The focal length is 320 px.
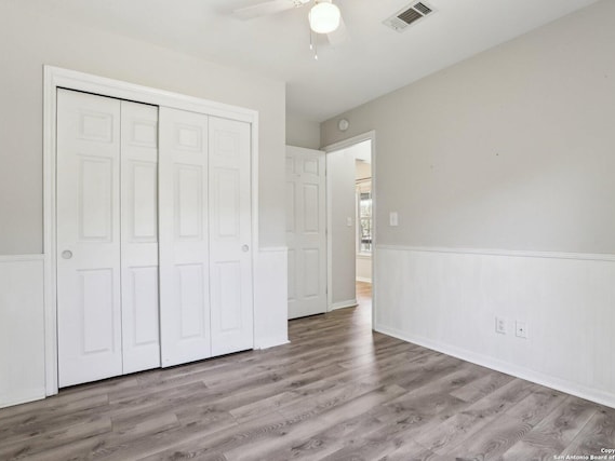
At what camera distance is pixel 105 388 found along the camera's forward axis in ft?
7.16

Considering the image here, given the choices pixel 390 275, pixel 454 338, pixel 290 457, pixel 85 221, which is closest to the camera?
pixel 290 457

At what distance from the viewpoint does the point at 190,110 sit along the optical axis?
2611 millimetres

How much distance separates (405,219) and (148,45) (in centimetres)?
271

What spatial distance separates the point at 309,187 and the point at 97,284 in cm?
261

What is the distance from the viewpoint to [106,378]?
7.54ft

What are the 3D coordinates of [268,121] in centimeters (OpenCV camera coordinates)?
(-37, -104, 303)

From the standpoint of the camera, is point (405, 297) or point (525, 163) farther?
point (405, 297)

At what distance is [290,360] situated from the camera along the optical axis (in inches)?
106

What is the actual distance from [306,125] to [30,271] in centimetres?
331

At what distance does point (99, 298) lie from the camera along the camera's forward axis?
2254 millimetres

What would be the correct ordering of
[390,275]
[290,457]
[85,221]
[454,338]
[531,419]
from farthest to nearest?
[390,275] > [454,338] > [85,221] > [531,419] > [290,457]

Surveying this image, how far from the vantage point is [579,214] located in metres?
2.15

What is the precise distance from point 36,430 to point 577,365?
3.30 metres

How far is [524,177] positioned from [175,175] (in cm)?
268

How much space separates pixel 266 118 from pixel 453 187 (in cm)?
182

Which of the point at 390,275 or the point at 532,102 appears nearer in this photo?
the point at 532,102

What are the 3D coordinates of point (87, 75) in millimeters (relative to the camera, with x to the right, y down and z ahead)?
(-1535, -1083, 2184)

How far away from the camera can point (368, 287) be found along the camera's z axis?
6.14 metres

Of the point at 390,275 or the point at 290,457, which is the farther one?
the point at 390,275

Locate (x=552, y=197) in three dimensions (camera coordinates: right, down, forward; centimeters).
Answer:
(171, -23, 227)

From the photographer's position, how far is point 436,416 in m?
1.88

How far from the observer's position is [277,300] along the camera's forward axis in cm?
309
